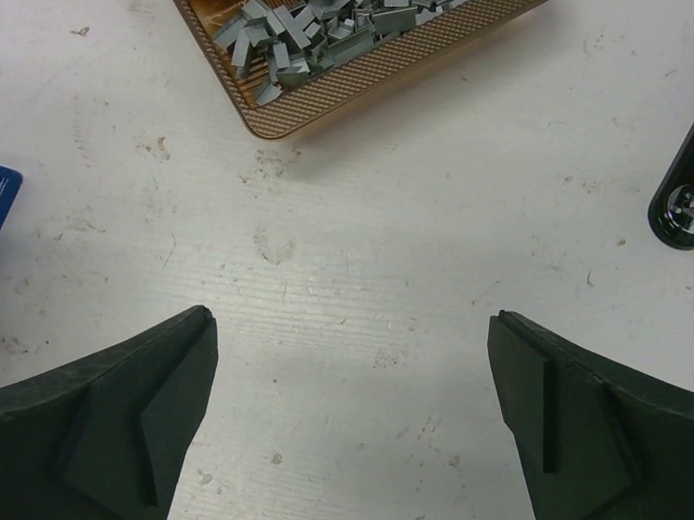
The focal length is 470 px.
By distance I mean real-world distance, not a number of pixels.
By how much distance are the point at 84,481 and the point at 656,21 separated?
0.366 meters

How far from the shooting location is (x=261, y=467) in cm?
24.0

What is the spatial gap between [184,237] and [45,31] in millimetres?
166

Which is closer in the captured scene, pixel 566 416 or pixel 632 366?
pixel 566 416

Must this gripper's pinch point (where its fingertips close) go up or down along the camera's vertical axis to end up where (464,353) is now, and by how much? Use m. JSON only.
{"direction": "down", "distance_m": 0.032}

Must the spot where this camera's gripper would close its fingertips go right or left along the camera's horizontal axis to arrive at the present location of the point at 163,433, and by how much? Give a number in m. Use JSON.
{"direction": "left", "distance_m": 0.045}

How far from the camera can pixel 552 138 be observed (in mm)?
271

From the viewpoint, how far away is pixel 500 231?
0.261 meters

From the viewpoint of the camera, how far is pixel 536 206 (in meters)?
0.263

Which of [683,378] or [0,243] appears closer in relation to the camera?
[683,378]

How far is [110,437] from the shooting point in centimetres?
8.8

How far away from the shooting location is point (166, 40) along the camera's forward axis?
0.293 m

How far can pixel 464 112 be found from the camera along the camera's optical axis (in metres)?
0.277

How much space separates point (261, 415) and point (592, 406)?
192mm

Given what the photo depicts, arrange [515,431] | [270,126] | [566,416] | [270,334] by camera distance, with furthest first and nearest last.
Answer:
[270,334] > [270,126] > [515,431] > [566,416]

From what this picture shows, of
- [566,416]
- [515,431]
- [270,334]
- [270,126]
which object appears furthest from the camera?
[270,334]

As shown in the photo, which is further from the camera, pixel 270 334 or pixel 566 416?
pixel 270 334

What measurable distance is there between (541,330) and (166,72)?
26.8 centimetres

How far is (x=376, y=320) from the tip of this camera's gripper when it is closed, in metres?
0.106

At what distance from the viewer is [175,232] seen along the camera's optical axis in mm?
268

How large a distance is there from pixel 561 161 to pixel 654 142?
0.190ft

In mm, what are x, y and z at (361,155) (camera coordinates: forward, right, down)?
(273, 9, -61)

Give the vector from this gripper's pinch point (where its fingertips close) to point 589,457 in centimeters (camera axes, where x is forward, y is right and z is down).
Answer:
(-6.4, 4.3, 1.9)

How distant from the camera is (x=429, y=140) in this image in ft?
0.899

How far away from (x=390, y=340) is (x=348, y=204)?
8.0 centimetres

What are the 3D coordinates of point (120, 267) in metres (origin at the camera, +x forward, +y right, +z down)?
(0.265, -0.126, 0.004)

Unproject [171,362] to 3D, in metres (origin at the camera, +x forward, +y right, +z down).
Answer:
(0.116, -0.043, 0.025)
